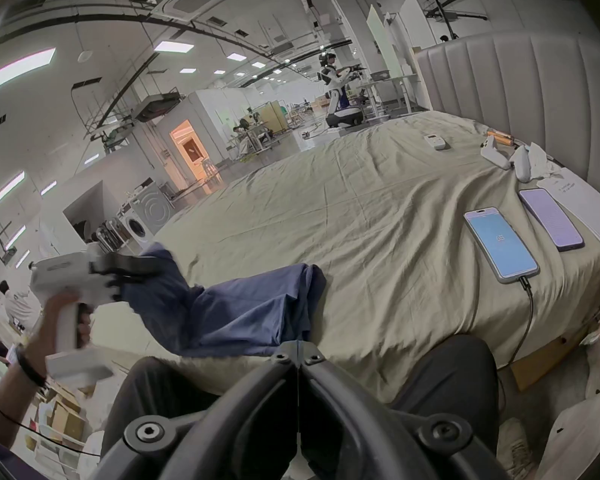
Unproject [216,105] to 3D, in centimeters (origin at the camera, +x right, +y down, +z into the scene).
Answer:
(-288.8, -474.5, 617.8)

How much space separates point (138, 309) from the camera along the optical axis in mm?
271

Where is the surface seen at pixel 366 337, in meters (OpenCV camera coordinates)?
(0.079, 0.115, 0.229)

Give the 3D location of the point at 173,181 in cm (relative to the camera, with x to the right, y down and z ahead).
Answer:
(-455.4, -217.7, 669.3)

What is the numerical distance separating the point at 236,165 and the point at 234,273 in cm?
601.4

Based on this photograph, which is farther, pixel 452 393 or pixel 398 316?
pixel 398 316

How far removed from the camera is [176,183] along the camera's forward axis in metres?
6.837

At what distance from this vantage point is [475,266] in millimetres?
224

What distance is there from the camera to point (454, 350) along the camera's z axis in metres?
0.164

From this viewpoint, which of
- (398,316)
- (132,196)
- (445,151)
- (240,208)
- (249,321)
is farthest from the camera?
(132,196)

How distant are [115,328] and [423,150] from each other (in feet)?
3.748

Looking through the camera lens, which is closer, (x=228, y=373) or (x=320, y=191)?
(x=228, y=373)

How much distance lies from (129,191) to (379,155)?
802.7 cm

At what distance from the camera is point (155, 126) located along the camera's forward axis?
607.5cm

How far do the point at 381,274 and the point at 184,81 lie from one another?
869.1cm

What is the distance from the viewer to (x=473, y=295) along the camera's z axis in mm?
199

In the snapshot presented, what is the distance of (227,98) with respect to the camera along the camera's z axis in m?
6.519

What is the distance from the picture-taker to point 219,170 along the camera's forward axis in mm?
6324

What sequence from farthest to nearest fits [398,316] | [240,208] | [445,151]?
1. [240,208]
2. [445,151]
3. [398,316]

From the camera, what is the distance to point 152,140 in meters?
6.009

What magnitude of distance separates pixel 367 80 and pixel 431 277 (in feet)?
14.512

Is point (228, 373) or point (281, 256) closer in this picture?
point (228, 373)

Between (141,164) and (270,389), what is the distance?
8.829m
